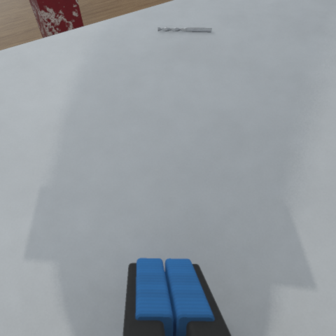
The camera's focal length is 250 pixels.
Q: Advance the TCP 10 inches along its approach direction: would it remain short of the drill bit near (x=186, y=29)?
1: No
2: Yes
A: 1
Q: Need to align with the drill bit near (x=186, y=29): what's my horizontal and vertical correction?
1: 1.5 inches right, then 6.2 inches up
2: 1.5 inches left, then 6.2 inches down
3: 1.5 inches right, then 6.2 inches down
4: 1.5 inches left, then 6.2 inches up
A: 1
